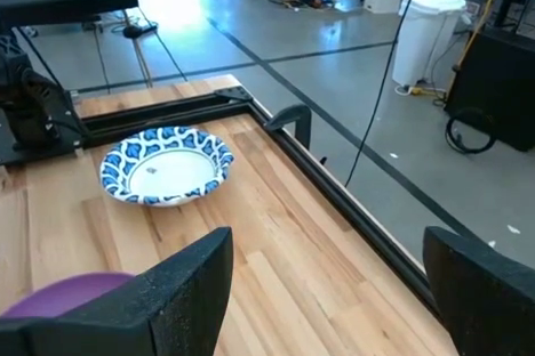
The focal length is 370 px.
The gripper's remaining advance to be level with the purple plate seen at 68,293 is 228 mm.
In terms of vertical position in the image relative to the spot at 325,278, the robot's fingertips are further up.
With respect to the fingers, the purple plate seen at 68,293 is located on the left.
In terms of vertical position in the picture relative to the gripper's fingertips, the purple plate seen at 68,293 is further down.
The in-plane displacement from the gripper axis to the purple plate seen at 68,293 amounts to 257 mm to the left and 201 mm down.
